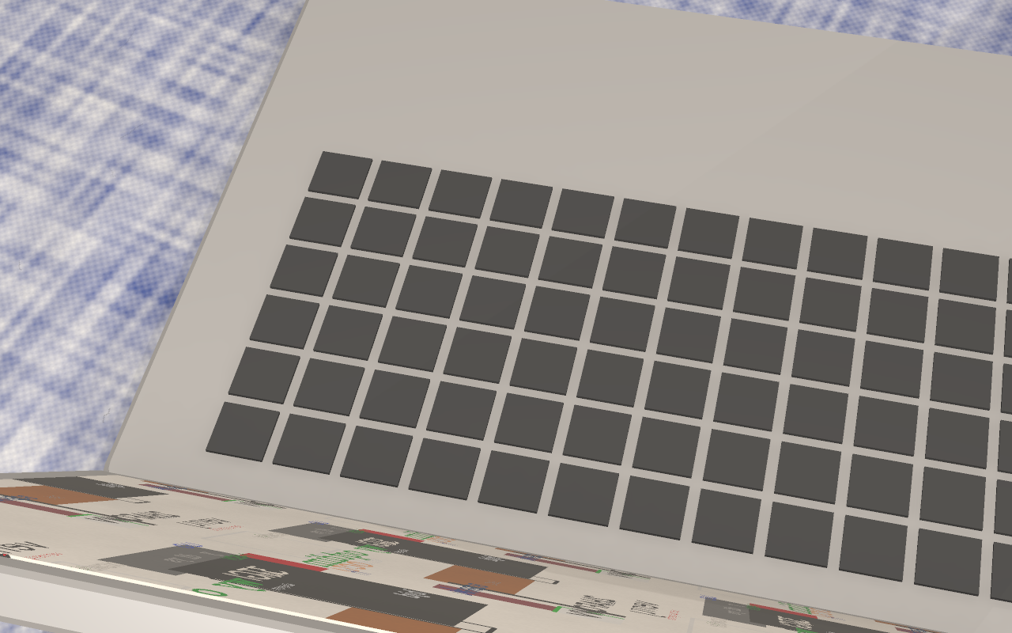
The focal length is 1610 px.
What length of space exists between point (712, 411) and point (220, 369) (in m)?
0.138

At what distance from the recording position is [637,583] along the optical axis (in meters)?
0.379

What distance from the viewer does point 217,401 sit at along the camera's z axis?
1.466 feet

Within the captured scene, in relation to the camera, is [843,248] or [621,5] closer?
[843,248]

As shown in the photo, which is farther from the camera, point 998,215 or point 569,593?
point 998,215

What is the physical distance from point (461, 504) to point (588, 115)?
0.145 metres

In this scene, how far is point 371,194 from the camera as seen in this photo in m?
0.489

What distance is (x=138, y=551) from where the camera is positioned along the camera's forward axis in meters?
0.274

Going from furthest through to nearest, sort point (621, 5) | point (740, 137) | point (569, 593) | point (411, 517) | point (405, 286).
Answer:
point (621, 5)
point (740, 137)
point (405, 286)
point (411, 517)
point (569, 593)

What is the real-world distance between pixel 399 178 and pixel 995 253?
0.179 meters

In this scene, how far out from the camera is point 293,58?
52.6 cm

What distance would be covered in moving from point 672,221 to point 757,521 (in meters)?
0.103

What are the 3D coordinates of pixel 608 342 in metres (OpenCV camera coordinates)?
(0.029, 0.007, 0.454)

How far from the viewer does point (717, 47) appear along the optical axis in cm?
52.4

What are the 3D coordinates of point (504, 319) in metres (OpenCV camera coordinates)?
(-0.001, 0.001, 0.460)

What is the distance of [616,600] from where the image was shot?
33.3 cm

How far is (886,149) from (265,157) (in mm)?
192

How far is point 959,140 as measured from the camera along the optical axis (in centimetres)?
49.8

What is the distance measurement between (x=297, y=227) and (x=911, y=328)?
18.2cm

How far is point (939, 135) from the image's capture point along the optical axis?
1.637 feet

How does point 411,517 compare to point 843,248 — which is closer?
point 411,517

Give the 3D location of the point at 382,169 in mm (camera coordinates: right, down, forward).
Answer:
(-38, -45, 495)

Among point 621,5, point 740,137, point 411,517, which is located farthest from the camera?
point 621,5
